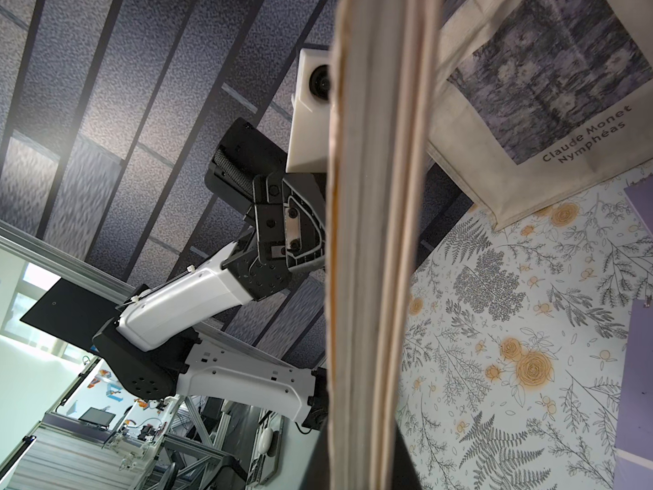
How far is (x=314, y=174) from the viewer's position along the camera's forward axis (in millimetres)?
217

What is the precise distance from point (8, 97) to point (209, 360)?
0.587m

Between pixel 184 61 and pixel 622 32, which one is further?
pixel 184 61

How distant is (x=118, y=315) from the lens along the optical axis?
0.405 m

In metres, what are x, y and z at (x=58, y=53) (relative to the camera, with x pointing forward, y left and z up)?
(0.584, 0.455, 0.304)

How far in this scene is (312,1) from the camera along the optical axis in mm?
551

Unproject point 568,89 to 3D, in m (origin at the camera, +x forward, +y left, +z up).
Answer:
(0.362, -0.303, 0.181)

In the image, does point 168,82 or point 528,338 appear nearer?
point 528,338

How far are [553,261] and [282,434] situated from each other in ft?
2.558

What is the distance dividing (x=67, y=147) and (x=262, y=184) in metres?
0.614

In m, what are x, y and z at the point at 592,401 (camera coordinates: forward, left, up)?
(0.283, -0.272, -0.148)

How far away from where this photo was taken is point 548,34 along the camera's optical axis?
1.123 feet

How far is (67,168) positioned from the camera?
0.666 meters

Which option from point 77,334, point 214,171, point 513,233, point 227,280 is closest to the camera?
point 214,171

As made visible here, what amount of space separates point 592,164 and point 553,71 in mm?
140

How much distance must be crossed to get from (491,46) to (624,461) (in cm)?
42.7

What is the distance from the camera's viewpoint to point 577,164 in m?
0.408

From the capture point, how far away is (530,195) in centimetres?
46.7

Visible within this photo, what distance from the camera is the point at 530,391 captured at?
33.8cm

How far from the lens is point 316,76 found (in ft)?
0.666

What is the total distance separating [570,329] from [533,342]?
0.045m

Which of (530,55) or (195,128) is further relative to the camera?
(195,128)

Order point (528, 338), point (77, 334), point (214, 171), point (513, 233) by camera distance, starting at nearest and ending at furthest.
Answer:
point (214, 171), point (528, 338), point (513, 233), point (77, 334)
